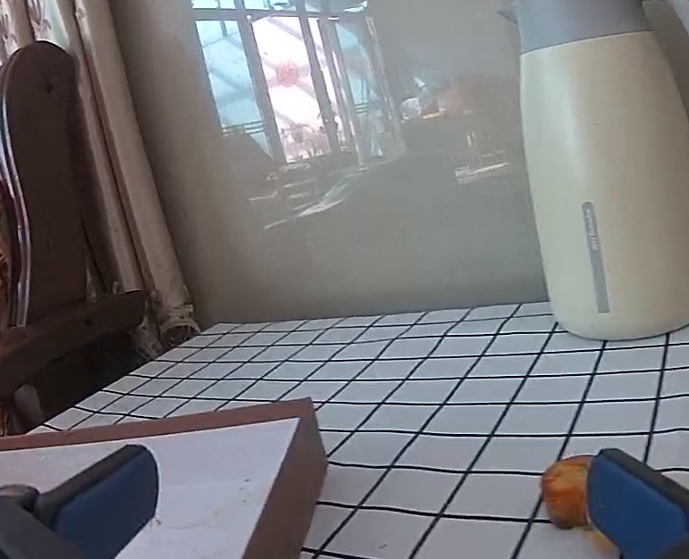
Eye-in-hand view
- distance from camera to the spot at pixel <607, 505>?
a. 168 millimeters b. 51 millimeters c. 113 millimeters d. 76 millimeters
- c
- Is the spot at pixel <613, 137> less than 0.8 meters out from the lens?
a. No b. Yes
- b
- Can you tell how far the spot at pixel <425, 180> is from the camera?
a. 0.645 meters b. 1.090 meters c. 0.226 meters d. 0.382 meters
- a
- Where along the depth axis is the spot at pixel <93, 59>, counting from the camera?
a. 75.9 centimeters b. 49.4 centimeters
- a
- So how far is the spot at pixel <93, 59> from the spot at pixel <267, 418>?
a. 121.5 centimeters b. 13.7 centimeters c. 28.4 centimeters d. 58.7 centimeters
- d
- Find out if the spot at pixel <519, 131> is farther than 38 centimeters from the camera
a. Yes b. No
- a
